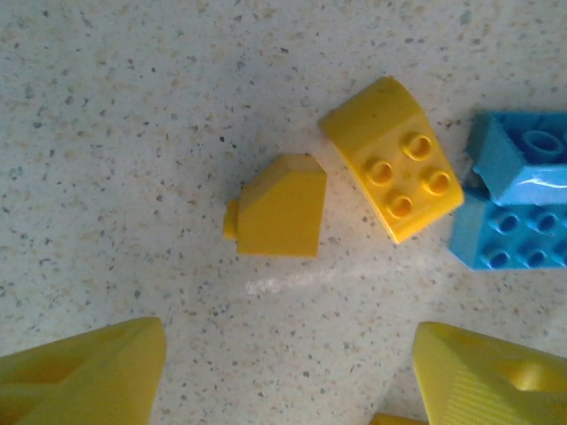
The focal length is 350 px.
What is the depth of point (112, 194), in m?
0.143
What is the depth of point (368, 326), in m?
0.176
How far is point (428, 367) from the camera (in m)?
0.084
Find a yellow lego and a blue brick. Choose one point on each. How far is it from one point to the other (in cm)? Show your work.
Yellow lego: at (381, 132), depth: about 12.3 cm
Blue brick: at (516, 148), depth: about 11.9 cm
Difference in the image plane: about 4.7 cm
Depth difference = 12.3 - 11.9 = 0.4 cm
Total distance = sqrt(difference in the image plane^2 + depth difference^2) = sqrt(4.7^2 + 0.4^2) = 4.7 cm
